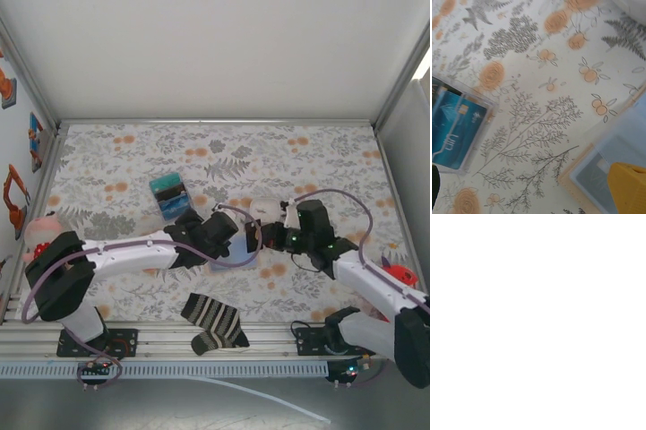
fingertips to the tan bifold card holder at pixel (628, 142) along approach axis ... 54 mm
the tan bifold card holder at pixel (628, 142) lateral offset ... right by 91 mm
